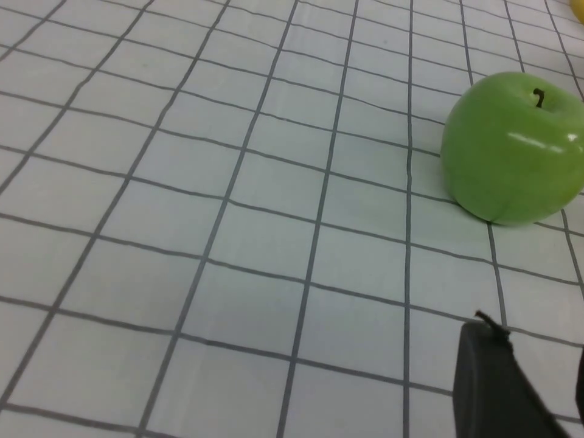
the green apple @ (521, 129) depth value: 10.6 inches
the green apple @ (521, 129) est. width: 3.1 inches
